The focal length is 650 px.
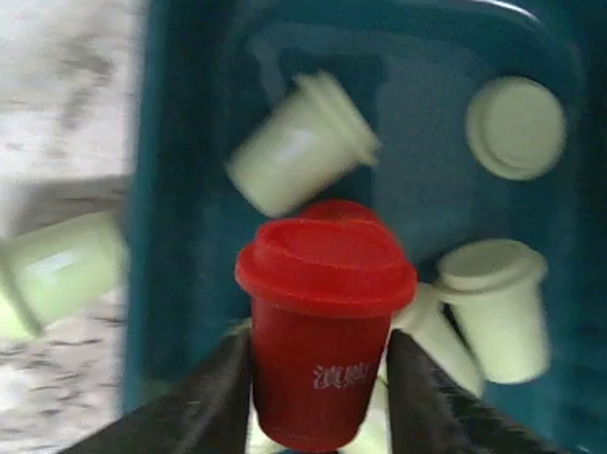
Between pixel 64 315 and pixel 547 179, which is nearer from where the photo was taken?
pixel 64 315

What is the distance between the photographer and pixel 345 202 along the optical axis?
0.22m

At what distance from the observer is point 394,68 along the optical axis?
0.23 metres

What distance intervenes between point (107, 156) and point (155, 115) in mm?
60

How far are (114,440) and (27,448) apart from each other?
0.546ft

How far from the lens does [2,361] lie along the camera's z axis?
0.23 metres

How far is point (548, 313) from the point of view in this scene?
234 mm

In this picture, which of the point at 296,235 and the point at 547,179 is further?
the point at 547,179

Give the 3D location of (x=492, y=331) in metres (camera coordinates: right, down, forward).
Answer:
(0.062, 0.035, 0.207)

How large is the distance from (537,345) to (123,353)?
0.437ft

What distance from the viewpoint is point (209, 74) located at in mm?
222

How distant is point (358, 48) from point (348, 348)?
14.1 cm

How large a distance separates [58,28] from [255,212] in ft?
0.30

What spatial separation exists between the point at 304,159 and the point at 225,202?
37mm

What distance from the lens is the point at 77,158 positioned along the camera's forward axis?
0.23m

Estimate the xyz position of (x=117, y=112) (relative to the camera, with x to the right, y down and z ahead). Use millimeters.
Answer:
(-64, -39, 229)

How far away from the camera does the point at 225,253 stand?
226 mm

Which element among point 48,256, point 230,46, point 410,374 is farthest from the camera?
point 230,46

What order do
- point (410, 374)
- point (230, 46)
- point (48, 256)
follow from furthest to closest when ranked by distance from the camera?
1. point (230, 46)
2. point (48, 256)
3. point (410, 374)

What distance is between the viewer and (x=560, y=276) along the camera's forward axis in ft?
0.77

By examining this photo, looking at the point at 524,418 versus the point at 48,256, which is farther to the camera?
the point at 524,418

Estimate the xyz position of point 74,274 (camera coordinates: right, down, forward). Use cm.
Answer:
(-7.3, 1.6, 20.9)

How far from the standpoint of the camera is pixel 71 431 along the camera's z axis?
8.93 inches
